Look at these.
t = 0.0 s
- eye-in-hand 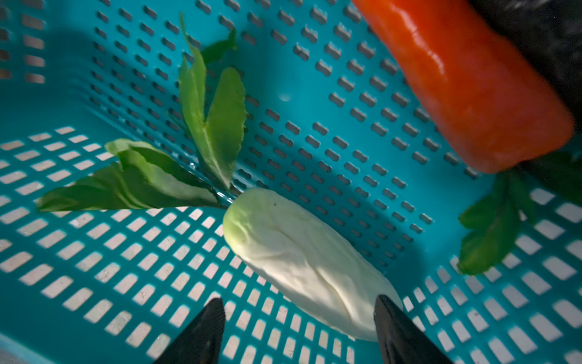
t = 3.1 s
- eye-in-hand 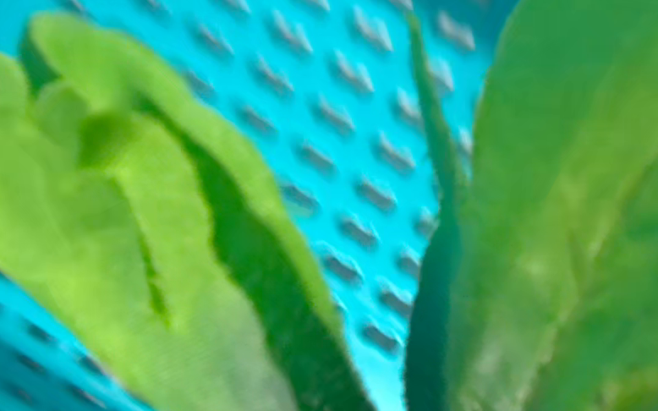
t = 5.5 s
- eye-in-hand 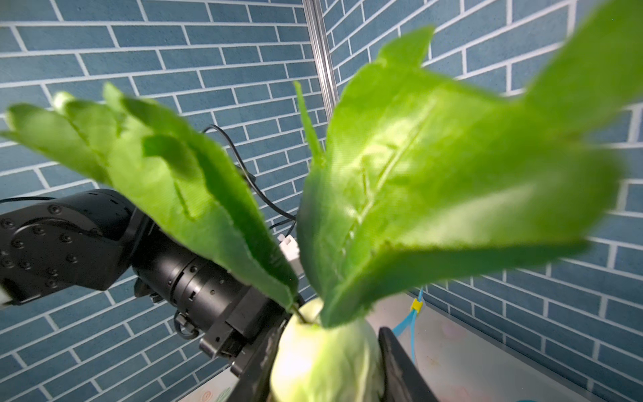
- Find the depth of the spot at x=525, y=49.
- 12.4 in.
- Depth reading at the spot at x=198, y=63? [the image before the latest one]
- 5.8 in.
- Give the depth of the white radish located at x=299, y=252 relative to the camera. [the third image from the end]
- 4.5 in.
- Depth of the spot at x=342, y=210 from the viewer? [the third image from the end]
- 5.9 in.
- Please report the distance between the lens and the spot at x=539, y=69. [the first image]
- 3.2 in.
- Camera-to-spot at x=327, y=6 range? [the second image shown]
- 5.4 in.
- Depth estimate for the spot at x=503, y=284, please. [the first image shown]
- 4.2 in.
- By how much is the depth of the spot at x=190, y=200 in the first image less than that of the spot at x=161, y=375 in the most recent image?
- 17.4 in.
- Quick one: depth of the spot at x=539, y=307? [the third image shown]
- 16.4 in.
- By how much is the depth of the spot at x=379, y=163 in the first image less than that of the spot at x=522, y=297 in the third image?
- 11.8 in.
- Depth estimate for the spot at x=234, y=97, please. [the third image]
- 22.3 in.
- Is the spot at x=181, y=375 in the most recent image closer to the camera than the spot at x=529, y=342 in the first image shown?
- No.
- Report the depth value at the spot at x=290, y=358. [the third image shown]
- 2.6 in.
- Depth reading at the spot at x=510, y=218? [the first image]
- 4.1 in.
